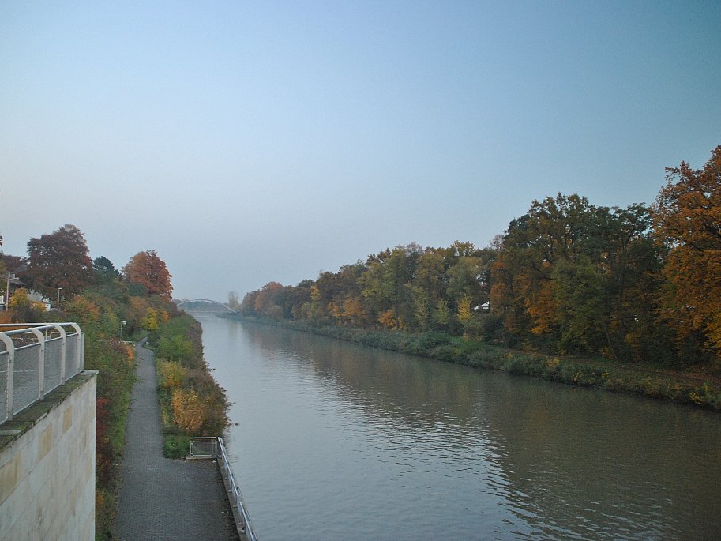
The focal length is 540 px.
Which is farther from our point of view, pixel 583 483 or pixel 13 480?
pixel 583 483

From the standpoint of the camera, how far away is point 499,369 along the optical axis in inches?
1624

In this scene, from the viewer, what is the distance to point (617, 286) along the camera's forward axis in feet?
118

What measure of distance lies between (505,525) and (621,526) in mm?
2882

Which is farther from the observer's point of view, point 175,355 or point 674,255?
point 175,355

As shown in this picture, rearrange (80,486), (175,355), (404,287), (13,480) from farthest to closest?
(404,287) → (175,355) → (80,486) → (13,480)

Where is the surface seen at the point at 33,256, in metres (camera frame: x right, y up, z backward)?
(-23.39, 1.01, -37.64)

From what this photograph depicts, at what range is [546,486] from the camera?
1656 centimetres

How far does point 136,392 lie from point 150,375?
5897mm

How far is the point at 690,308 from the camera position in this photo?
93.3ft

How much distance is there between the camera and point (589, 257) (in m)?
38.4

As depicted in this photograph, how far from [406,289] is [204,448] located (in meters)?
50.2

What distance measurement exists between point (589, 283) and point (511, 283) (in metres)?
10.4

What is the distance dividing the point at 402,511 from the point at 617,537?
5.25m

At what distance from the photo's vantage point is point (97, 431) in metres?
13.4

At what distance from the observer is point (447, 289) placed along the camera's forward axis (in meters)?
59.4

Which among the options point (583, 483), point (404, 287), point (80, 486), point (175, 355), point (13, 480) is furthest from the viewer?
point (404, 287)

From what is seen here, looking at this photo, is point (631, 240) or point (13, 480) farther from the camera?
point (631, 240)

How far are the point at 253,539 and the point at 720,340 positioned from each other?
78.9 feet

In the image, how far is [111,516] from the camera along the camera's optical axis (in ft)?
37.7

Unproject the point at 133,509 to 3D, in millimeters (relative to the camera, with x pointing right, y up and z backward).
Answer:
(-5318, -5615, -12421)

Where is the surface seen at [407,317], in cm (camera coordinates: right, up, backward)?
(560, -565, -6407)

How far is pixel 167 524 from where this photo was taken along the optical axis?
464 inches
